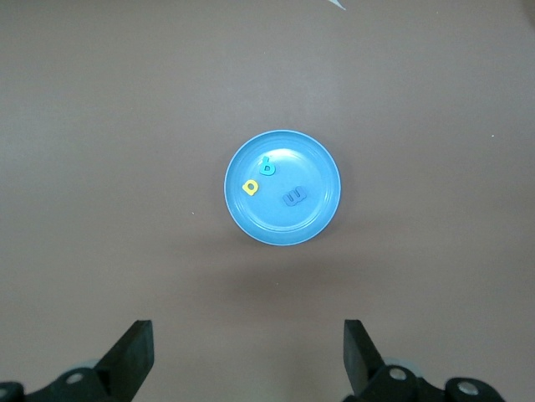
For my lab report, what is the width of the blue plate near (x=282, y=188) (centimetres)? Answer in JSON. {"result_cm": 19.6}
